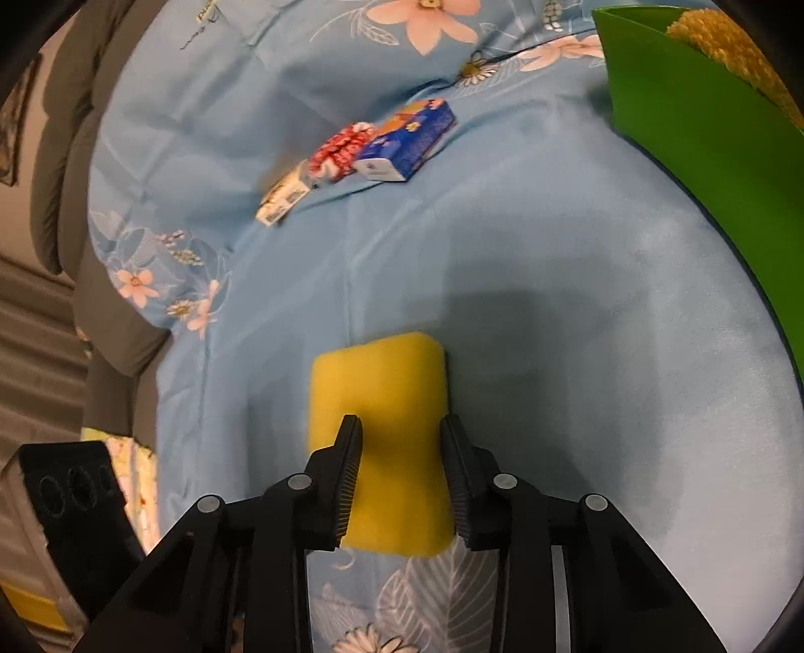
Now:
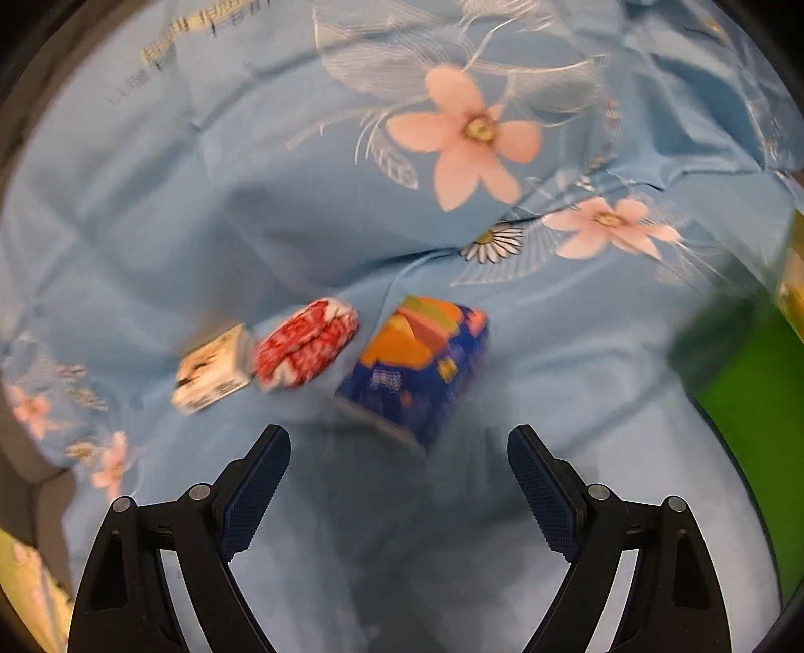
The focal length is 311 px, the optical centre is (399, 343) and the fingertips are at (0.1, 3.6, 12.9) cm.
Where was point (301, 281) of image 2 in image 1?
[341, 118]
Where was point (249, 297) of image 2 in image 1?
[307, 134]
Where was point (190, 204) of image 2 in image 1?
[258, 86]
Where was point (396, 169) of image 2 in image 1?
[380, 36]
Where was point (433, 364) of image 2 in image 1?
[404, 126]
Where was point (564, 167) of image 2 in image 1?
[519, 15]
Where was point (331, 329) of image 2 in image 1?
[359, 137]
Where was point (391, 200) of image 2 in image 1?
[383, 55]
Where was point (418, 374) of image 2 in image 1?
[395, 132]
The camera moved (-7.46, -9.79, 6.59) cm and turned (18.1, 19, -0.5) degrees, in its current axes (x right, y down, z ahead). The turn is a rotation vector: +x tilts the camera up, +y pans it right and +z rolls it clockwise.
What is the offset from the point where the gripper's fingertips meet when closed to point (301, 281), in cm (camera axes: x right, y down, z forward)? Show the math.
Match in image 1: (341, 118)
Lens distortion: too large to triangulate
Depth by eye ≈ 19.7 cm
Right of the camera ≈ -6.5 cm
Down from the camera ≈ -4.2 cm
From the fingertips = (right, down, depth) - fingertips = (-6.5, -4.2, 19.7) - (0.1, 3.6, 12.9) = (-6.6, -7.8, 6.8) cm
If I closed now, would that point be between the fingertips? no
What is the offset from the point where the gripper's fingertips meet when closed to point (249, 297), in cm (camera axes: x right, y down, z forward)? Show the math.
Match in image 1: (307, 134)
Lens distortion: too large to triangulate
Depth by eye ≈ 19.7 cm
Right of the camera ≈ -10.5 cm
Down from the camera ≈ -3.2 cm
From the fingertips = (right, down, depth) - fingertips = (-10.5, -3.2, 19.7) - (0.1, 3.6, 12.9) = (-10.6, -6.8, 6.8) cm
If I closed now, would that point be between the fingertips? no
